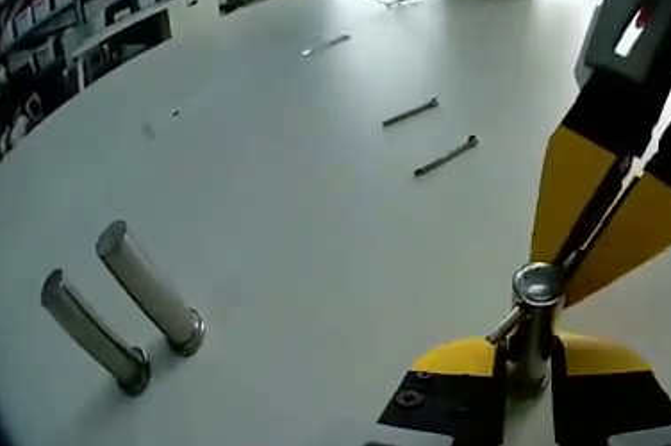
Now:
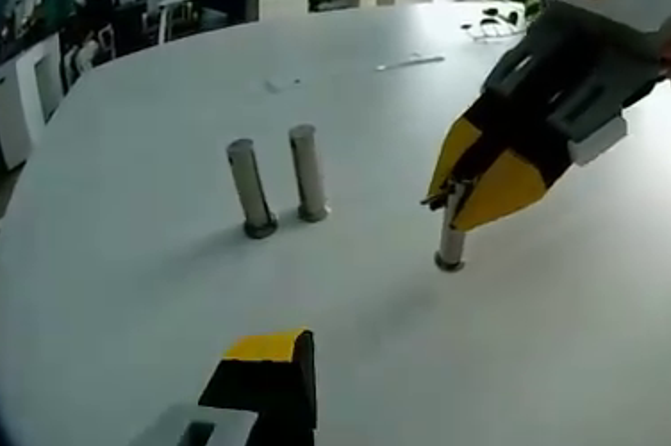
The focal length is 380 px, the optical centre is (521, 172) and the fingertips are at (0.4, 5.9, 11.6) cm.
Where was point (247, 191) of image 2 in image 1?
[87, 336]
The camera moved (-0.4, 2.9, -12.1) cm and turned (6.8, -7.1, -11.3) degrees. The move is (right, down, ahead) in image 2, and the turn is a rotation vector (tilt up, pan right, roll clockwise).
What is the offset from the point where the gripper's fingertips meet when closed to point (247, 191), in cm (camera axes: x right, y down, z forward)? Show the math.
Match in image 1: (87, 336)
Lens distortion: too large to triangulate
Depth by eye ≈ 19.5 cm
Right of the camera ≈ -17.5 cm
Down from the camera ≈ 1.2 cm
From the fingertips = (right, down, depth) - fingertips = (-17.5, 1.2, 19.5) - (0.4, 5.9, 11.6) = (-17.9, -4.7, 7.9) cm
Between the fingers? no
